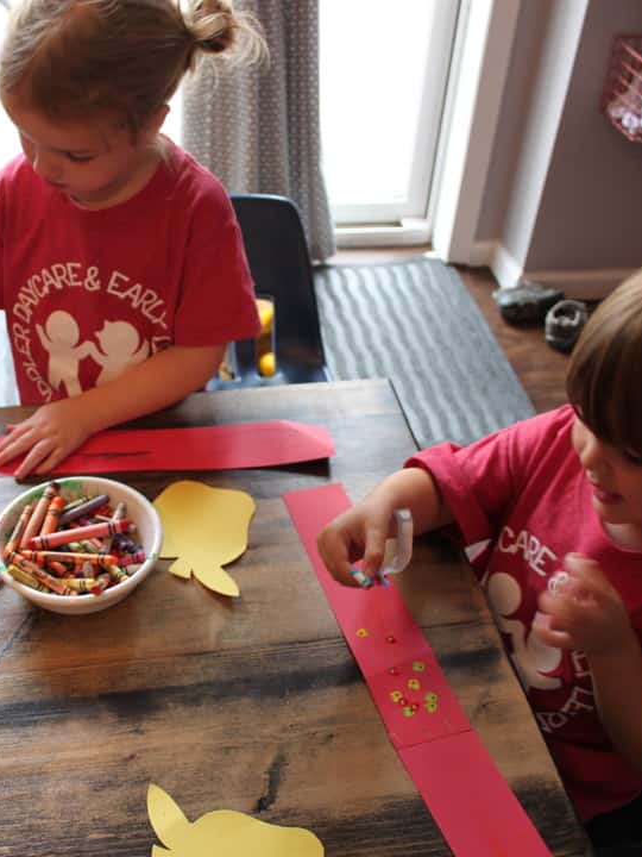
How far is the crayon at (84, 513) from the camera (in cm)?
90.9
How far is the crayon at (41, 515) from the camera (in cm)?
89.6
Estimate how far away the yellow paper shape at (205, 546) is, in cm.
91.3
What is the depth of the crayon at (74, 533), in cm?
87.4
